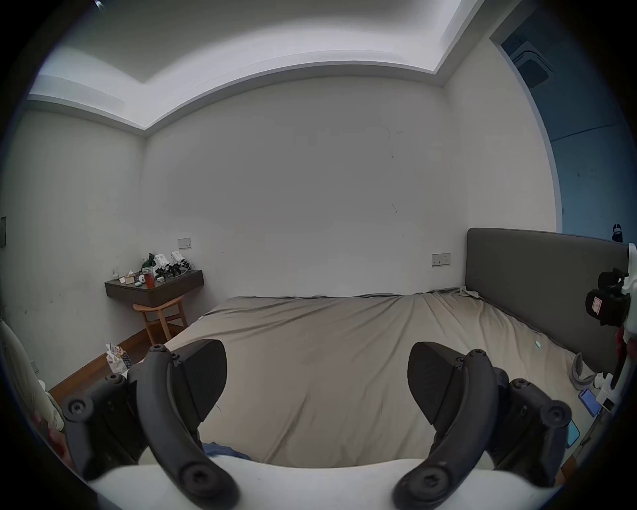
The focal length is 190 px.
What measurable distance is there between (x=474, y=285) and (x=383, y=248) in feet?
2.666

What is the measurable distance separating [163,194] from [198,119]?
2.694ft

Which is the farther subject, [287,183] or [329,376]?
[287,183]

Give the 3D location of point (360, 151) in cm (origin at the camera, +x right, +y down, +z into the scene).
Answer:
(31.0, -76.6, 123.6)

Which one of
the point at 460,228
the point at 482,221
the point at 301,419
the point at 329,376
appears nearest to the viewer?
the point at 301,419

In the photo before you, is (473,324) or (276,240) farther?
(276,240)

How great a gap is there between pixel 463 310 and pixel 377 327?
23.70 inches

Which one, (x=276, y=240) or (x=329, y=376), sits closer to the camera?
(x=329, y=376)

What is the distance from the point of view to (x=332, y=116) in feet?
3.952

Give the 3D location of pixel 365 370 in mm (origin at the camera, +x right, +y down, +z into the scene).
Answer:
(177, 433, 617)

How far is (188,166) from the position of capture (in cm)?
134.9

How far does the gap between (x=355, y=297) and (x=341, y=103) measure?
5.065 ft

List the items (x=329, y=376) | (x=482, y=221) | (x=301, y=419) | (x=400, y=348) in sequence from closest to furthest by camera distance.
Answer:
(x=301, y=419) < (x=329, y=376) < (x=400, y=348) < (x=482, y=221)

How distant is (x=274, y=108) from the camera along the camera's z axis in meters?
1.223

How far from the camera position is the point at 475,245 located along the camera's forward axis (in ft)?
3.641

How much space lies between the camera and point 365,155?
4.057 feet

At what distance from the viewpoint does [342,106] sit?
1.183m

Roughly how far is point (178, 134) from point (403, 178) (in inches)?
85.11

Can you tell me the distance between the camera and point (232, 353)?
727 mm

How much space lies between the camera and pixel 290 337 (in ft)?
2.879

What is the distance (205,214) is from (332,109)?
1.350 metres

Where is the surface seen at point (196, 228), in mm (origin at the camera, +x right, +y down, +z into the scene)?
(-1074, -242, 1427)

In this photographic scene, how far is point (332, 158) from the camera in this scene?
4.136ft
